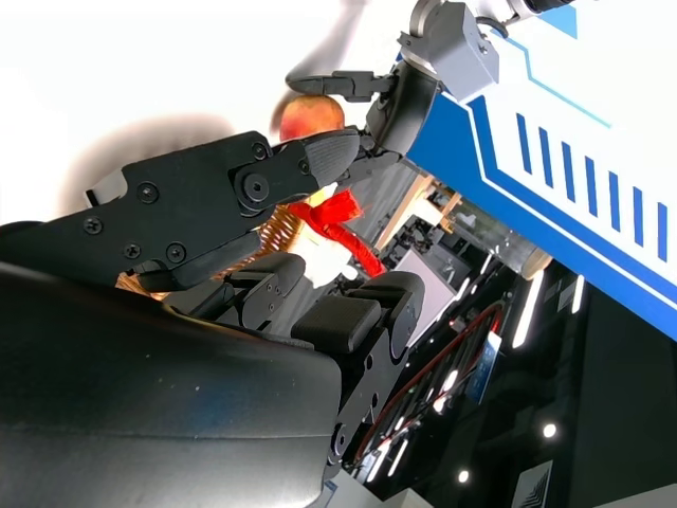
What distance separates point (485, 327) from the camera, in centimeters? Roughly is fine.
I'd say 497 centimeters.
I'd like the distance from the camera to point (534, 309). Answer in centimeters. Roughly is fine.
Looks like 460 centimeters.
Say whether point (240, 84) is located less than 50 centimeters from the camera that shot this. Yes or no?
Yes.
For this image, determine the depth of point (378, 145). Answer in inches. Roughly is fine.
Roughly 15 inches.
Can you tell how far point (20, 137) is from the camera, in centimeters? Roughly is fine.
Somewhere near 21 centimeters.
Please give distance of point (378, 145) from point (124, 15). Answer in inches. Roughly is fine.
My estimate is 9 inches.
